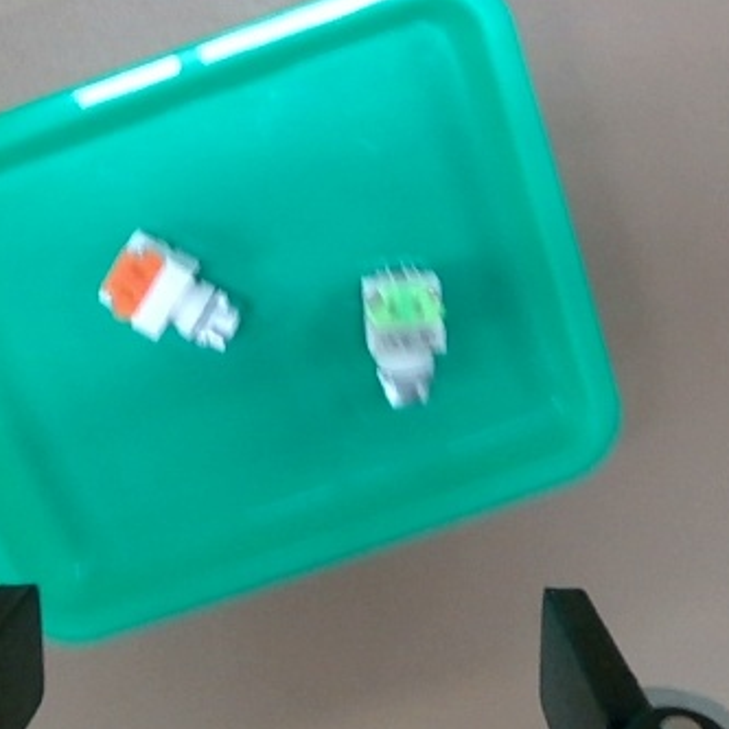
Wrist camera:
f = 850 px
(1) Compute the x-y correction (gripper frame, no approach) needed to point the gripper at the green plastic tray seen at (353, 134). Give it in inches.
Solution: Right by 0.5 in / up by 4.5 in.
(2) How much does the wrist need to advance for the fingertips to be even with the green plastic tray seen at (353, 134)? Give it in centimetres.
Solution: 26.1 cm.
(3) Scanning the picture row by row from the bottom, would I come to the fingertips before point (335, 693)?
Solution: No.
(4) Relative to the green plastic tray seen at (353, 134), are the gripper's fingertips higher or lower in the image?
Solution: Lower.
